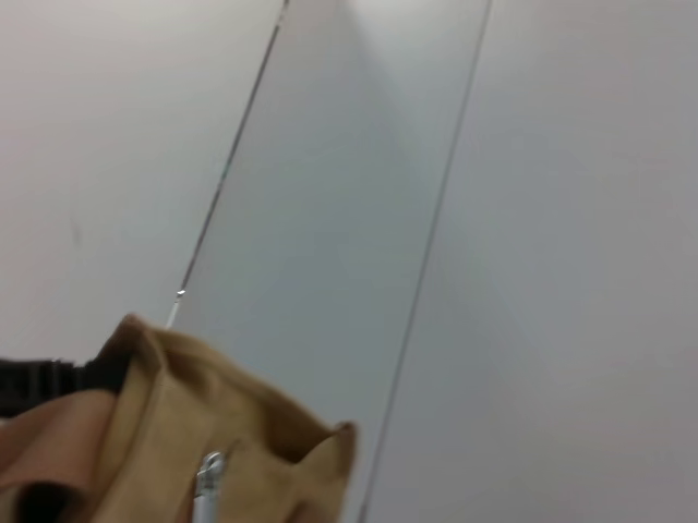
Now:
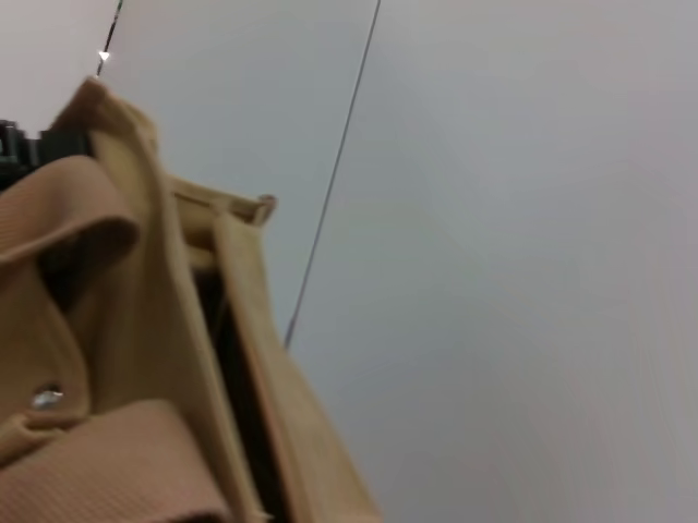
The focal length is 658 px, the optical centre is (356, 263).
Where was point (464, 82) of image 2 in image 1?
[521, 262]
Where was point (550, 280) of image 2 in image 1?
[625, 471]
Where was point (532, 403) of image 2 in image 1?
out of view
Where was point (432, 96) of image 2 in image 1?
[491, 276]
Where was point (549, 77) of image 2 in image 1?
[607, 257]
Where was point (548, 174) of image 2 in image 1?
[613, 356]
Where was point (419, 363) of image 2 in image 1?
out of view
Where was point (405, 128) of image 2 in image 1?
[465, 306]
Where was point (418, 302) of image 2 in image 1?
[484, 490]
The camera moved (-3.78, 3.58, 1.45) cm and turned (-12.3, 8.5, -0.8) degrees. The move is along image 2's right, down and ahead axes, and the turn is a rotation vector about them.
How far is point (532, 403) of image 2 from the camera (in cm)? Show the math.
Match in image 1: out of view, so can't triangulate
Depth by eye ≈ 58.6 cm
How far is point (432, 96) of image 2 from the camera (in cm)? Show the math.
Match in image 1: (491, 276)
Lens distortion: small
With the camera's turn undone = (491, 276) rotated by (12.3, -8.5, 0.8) degrees = (394, 135)
Shift in y = 135 − 96 = 39 px
Pixels from centre = 135 − 263 = -128 px
Depth = (focal length × move down − pixels from centre × move ahead) ÷ shift = (658 × 3.58 − (-128) × 1.45) ÷ 39 = (2355.64 − (-185.6)) ÷ 39 = 2541.24 ÷ 39 = 65.2 cm
